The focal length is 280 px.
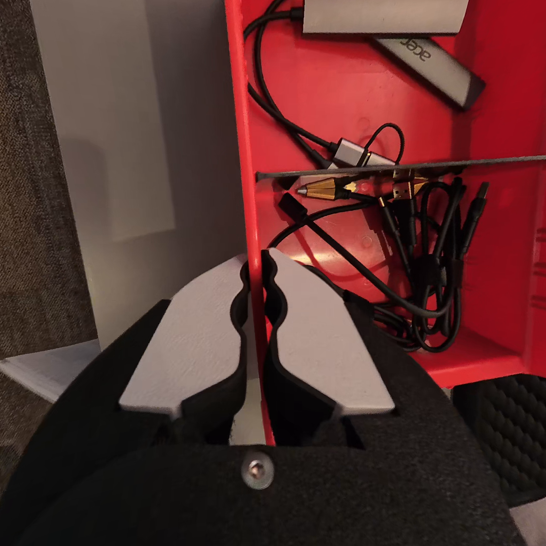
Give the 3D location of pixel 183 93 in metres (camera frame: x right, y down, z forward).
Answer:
(-0.062, -0.121, 0.187)

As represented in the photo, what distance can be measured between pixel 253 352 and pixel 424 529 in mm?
188

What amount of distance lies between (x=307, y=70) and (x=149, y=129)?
0.383 feet

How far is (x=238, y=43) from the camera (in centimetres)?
10.0

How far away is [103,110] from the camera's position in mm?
178

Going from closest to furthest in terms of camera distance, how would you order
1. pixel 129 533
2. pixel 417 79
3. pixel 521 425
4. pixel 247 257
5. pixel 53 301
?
pixel 129 533
pixel 247 257
pixel 417 79
pixel 521 425
pixel 53 301

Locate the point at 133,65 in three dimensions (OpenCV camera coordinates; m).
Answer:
(-0.091, -0.134, 0.178)

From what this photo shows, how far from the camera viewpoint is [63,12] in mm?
165

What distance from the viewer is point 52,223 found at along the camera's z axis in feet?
2.638

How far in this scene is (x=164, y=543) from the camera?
0.040 m

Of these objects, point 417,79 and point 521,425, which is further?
point 521,425

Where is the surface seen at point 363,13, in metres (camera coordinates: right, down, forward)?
(0.057, -0.167, 0.185)

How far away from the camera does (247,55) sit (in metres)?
0.187

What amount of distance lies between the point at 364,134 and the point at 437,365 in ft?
0.584

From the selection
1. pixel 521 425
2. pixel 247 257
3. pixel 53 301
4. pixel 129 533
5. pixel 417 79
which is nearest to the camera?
pixel 129 533

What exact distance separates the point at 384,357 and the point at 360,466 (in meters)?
0.032

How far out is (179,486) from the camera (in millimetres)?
46

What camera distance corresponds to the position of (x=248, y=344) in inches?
8.82

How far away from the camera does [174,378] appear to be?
0.224 ft

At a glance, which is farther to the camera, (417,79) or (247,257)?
(417,79)

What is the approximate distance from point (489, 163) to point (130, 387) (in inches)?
8.68

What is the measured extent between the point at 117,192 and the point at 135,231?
0.028 meters

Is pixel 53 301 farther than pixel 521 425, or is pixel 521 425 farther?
pixel 53 301
